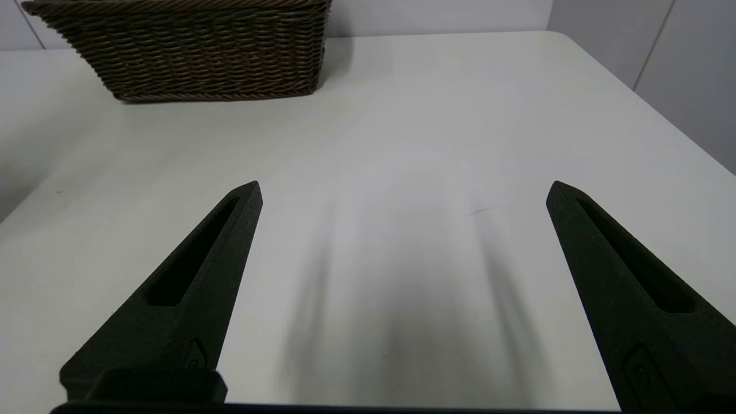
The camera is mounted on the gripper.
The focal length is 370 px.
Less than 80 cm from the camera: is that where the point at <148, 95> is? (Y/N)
Y.

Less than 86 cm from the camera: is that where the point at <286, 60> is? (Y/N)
Y.

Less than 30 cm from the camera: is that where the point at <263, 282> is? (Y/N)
Y.

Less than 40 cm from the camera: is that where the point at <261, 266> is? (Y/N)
Y.

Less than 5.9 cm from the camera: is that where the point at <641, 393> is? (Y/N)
N.

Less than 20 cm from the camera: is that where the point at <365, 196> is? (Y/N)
N.

